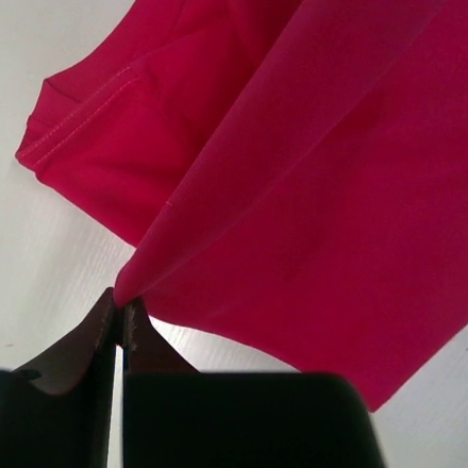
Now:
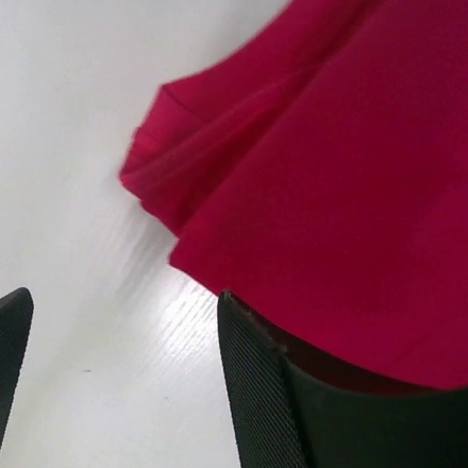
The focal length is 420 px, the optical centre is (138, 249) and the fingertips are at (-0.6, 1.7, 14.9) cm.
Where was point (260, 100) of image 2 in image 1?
[118, 81]
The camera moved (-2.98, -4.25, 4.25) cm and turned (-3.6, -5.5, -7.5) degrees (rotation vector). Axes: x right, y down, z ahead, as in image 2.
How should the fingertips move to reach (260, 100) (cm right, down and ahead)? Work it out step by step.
Match in image 1: (118, 81)
Lens distortion: small
With the camera's turn undone = (118, 81) rotated by (3.6, 5.5, 7.5) degrees = (183, 51)
Parallax in x = 183 - 260 = -77 px
Pixels from centre = 183 - 138 = 45 px
Depth = (focal length × move right - pixels from centre × move ahead) / parallax = (420 × (-2.98) - 45 × 4.25) / (-77) = (-1251.6 - 191.25) / (-77) = -1442.85 / (-77) = 18.7 cm
Right of the camera = (x - centre x) × depth / focal length = (260 - 138) × 18.7 / 420 = 5.4 cm
Down from the camera = (y - centre y) × depth / focal length = (100 - 249) × 18.7 / 420 = -6.6 cm
From the fingertips = (right, down, depth) - fingertips = (5.4, -6.6, 18.7) - (-0.6, 1.7, 14.9) = (6.0, -8.3, 3.8) cm
If I closed now, would that point be between the fingertips? no
